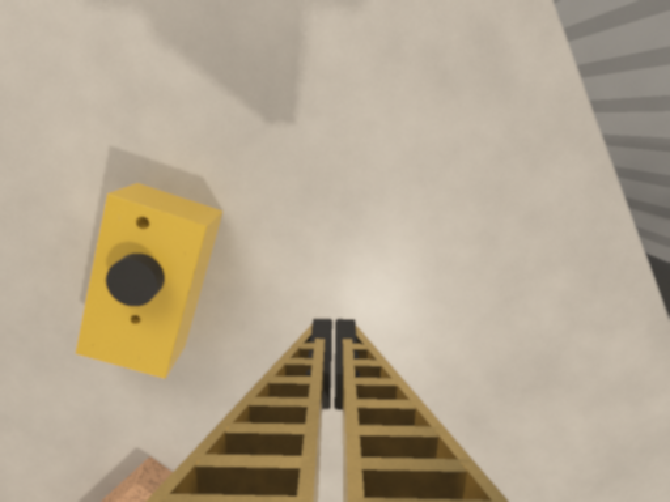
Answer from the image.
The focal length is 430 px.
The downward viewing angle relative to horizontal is 73°.
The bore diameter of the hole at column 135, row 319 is 0.6 cm.
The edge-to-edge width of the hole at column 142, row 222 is 0.7 cm.
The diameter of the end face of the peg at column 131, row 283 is 2.5 cm.
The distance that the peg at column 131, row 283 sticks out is 1.1 cm.
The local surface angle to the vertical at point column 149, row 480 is 0°.
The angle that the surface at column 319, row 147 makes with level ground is 0°.
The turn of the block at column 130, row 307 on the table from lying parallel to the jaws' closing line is 72°.
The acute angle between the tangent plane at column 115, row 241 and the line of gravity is 90°.
